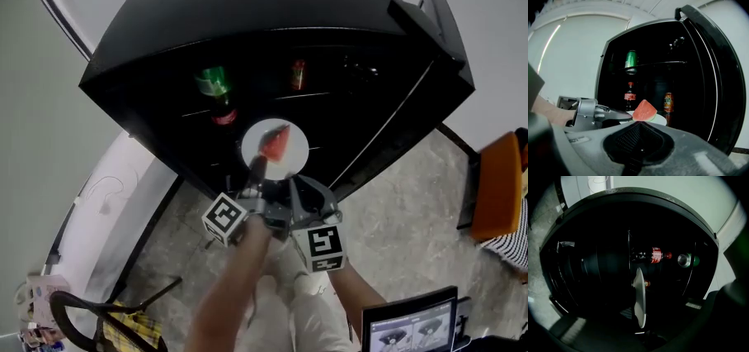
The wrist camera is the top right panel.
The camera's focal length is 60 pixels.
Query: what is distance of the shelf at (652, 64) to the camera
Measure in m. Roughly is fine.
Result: Close to 0.19 m.
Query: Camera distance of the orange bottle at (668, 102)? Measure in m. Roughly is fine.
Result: The depth is 0.29 m.
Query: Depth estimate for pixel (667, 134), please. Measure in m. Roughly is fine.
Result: Close to 0.05 m.
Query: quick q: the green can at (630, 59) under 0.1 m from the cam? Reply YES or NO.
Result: NO
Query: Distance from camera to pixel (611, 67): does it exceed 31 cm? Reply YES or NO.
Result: NO
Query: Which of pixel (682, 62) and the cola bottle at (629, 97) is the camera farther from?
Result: The cola bottle at (629, 97) sits farther back.
